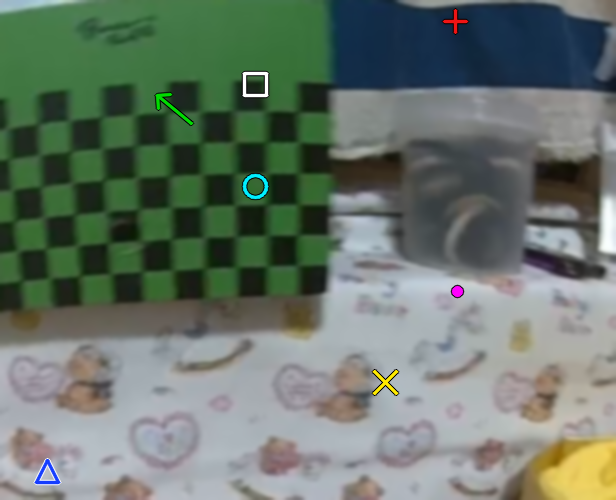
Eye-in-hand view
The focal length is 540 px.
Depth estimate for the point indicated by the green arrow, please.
Roughly 0.208m

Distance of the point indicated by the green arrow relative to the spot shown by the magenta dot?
Roughly 0.179m

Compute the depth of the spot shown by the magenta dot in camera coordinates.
Roughly 0.283m

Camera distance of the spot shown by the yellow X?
Roughly 0.277m

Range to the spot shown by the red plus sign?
Roughly 0.374m

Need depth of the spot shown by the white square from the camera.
Roughly 0.218m

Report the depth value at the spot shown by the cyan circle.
Roughly 0.225m

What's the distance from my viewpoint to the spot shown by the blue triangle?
Roughly 0.240m

